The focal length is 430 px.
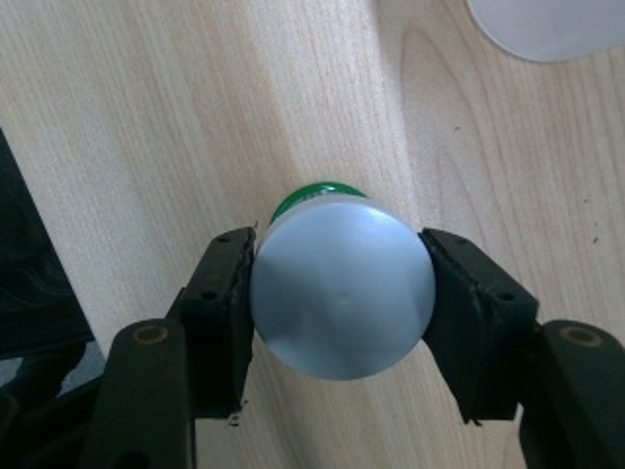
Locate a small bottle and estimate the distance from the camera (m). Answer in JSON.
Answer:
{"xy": [340, 292], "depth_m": 0.084}

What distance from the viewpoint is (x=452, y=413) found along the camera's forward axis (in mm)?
156

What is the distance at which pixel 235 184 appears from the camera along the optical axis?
13.8cm

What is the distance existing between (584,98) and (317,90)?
0.084 meters

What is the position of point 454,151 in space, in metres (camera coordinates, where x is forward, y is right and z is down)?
(0.138, 0.045, -0.027)

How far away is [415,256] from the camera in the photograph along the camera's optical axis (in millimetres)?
85

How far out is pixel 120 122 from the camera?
133 mm

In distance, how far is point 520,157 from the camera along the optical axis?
0.455ft

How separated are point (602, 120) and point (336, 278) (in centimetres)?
11.2

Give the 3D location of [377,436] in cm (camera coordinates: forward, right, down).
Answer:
(15.7, 2.4, 7.5)

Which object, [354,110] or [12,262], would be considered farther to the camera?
[12,262]

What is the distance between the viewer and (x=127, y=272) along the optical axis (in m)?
0.143

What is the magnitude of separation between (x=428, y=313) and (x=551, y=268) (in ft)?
0.269

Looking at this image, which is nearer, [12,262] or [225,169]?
[225,169]

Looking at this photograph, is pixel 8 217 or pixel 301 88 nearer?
pixel 301 88

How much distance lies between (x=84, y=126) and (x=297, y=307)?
9.8cm

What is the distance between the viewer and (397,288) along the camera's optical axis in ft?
0.279

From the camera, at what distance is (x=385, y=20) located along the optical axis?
5.08 inches
